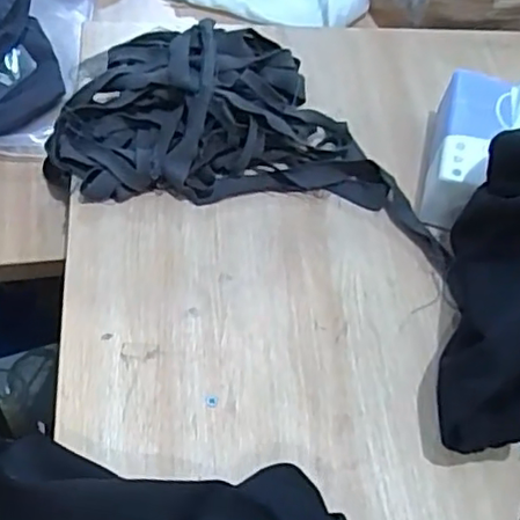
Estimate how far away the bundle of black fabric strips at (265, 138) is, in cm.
52.9
